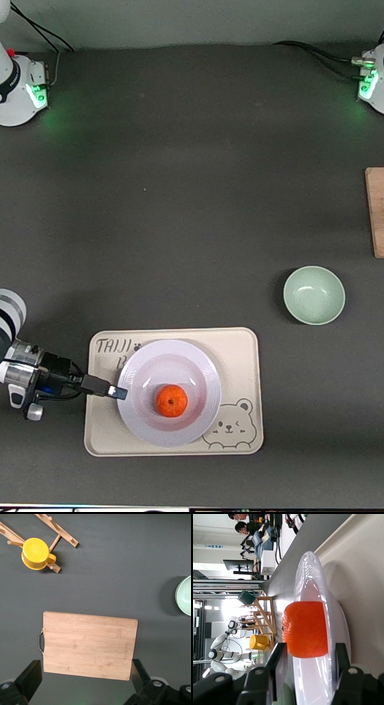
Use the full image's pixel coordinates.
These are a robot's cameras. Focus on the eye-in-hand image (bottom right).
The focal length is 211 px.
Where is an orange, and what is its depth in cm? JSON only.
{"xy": [304, 629], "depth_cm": 20.6}
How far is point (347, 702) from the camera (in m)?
0.086
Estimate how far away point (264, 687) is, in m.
0.103
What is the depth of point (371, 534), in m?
0.184
